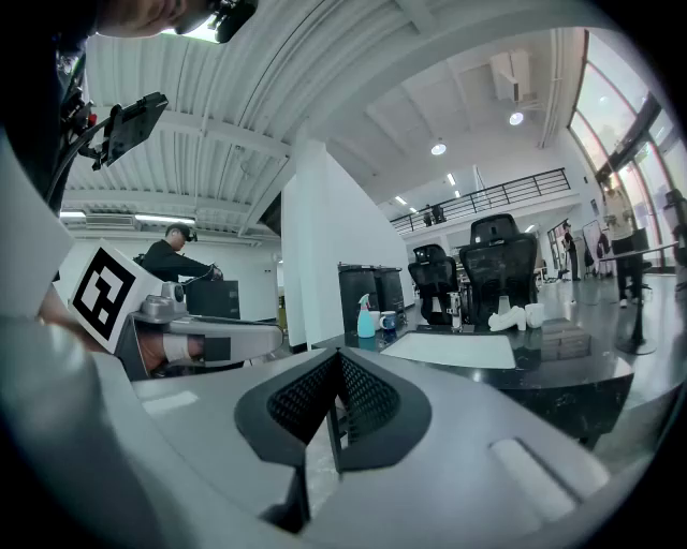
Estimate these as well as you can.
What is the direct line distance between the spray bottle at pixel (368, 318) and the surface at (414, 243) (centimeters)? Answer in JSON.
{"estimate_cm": 595}
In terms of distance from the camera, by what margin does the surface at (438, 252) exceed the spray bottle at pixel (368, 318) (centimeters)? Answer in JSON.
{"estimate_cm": 63}
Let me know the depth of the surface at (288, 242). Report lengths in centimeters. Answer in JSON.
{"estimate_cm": 207}
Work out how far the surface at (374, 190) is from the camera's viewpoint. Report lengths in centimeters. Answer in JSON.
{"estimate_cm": 671}
